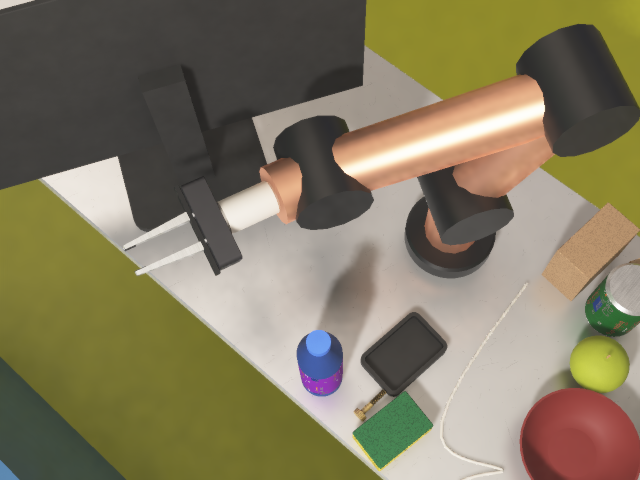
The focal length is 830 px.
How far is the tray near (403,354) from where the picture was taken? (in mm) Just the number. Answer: 1174
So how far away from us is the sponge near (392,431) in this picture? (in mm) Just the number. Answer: 1102
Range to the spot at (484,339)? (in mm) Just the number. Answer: 1179
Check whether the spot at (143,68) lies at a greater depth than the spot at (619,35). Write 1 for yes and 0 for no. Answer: 0
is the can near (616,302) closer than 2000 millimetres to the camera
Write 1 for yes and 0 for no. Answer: 1
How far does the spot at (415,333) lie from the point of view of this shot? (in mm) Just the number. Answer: 1185
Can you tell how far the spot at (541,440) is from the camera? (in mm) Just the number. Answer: 1122
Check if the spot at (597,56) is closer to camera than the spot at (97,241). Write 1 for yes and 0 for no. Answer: 1
